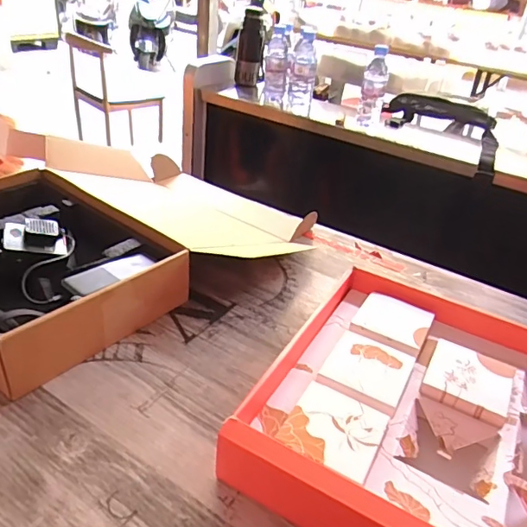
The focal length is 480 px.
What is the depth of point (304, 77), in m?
1.253
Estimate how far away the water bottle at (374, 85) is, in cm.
113.5
